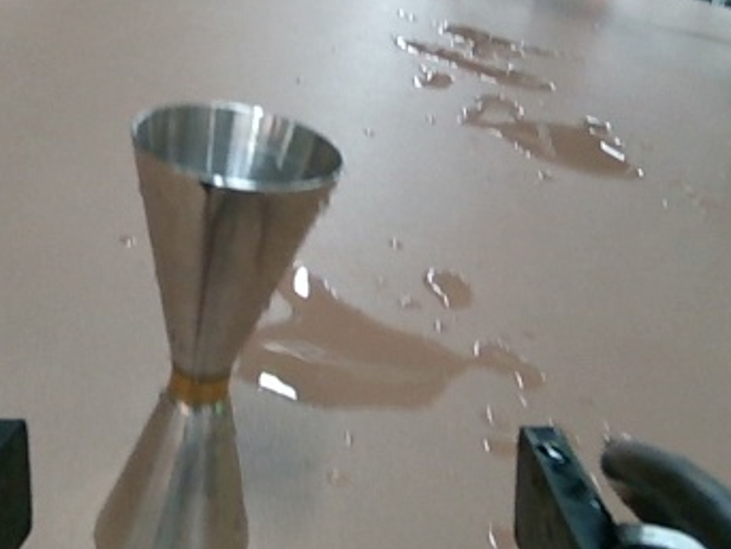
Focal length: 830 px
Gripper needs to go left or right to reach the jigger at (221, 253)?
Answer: left
